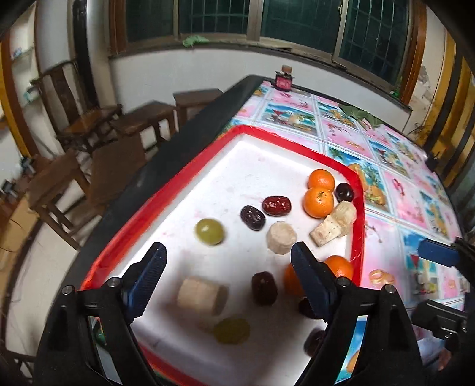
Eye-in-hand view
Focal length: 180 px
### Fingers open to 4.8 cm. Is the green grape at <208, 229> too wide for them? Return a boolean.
false

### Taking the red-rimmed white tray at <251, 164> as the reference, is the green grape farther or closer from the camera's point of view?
closer

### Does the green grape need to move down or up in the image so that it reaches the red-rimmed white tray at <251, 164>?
up

